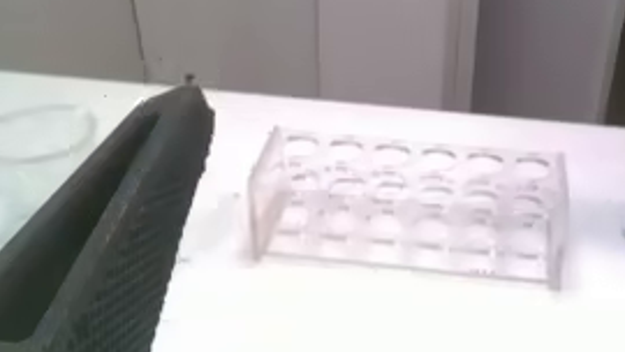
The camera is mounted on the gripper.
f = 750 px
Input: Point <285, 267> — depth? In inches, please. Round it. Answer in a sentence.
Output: The camera is separated from point <285, 267> by 23 in.
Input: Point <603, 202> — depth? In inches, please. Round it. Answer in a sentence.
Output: The camera is separated from point <603, 202> by 25 in.
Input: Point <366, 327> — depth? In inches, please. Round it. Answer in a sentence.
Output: The camera is separated from point <366, 327> by 21 in.
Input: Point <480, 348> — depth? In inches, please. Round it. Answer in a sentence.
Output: The camera is separated from point <480, 348> by 20 in.
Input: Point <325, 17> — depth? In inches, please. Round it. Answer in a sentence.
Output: The camera is separated from point <325, 17> by 60 in.
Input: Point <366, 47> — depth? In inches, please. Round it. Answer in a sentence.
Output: The camera is separated from point <366, 47> by 57 in.
